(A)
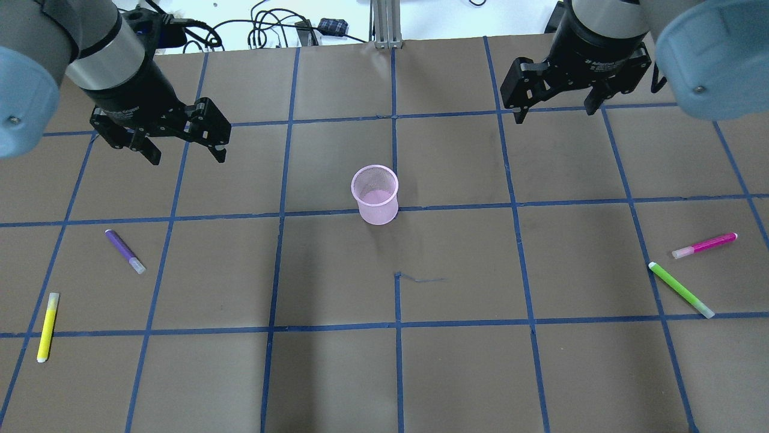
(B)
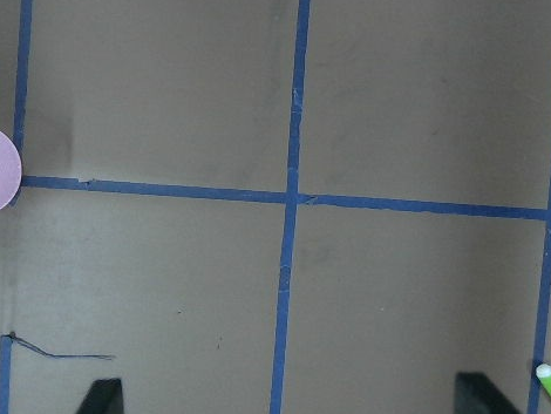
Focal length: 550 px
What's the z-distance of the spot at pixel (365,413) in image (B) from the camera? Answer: Around 51.1 centimeters.
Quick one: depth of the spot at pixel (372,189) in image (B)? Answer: Around 49.6 centimeters.
